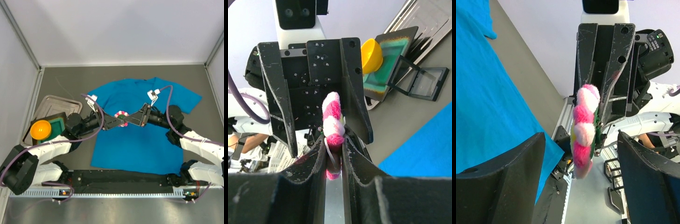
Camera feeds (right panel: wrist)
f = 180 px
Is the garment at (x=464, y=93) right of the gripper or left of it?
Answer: Left
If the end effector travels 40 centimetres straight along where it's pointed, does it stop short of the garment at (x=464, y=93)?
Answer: Nope
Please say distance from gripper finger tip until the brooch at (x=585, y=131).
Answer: 0.045 metres
